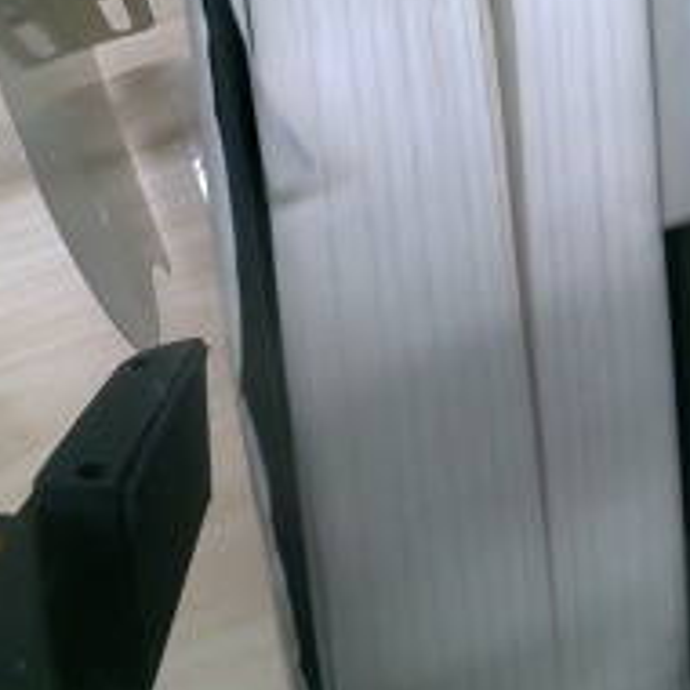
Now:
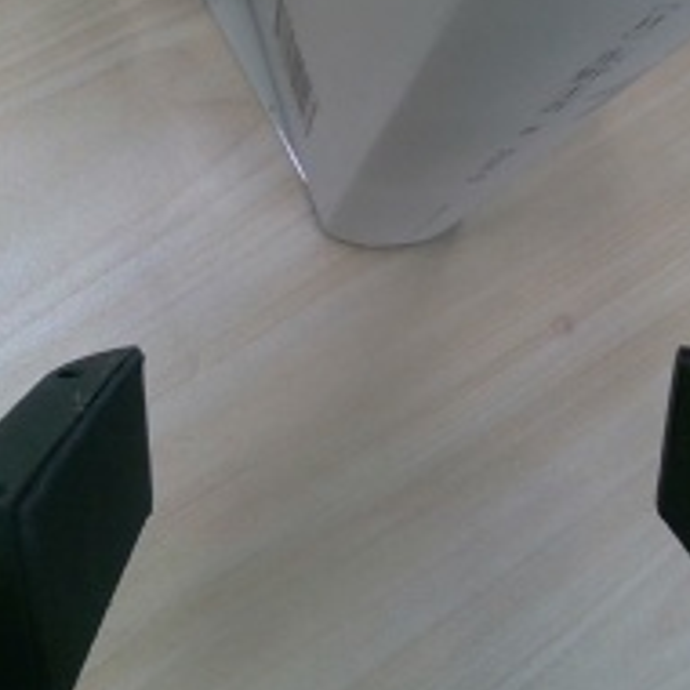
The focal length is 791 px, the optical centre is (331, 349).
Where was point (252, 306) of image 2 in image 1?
[225, 495]
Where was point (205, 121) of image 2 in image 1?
[214, 361]
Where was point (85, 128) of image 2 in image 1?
[131, 357]
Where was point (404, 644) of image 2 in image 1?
out of view
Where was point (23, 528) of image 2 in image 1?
on the gripper
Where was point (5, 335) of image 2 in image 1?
hidden
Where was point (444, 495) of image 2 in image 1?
hidden
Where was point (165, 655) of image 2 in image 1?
out of view
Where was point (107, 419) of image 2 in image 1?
on the gripper
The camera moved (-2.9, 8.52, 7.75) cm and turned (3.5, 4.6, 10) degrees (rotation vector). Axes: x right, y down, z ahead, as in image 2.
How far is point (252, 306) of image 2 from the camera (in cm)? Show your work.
In image 1: (225, 495)
Lens distortion: small
Without the rotation = (225, 495) rotated by (-3.5, -4.6, -10) degrees = (190, 570)
Disparity in y = 570 - 306 = 264 px
Pixels from centre = 570 - 349 = 221 px
Depth = (focal length * move down - pixels from centre * move ahead) / disparity = (791 * 8.52 - 221 * 7.75) / 264 = (6739.32 - 1712.75) / 264 = 5026.57 / 264 = 19.0 cm
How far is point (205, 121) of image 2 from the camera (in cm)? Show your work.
In image 1: (214, 361)
Lens distortion: small
Without the rotation = (214, 361) rotated by (-3.5, -4.6, -10) degrees = (156, 436)
Disparity in y = 436 - 121 = 315 px
Pixels from centre = 436 - 349 = 87 px
Depth = (focal length * move down - pixels from centre * move ahead) / disparity = (791 * 8.52 - 87 * 7.75) / 315 = (6739.32 - 674.25) / 315 = 6065.07 / 315 = 19.3 cm
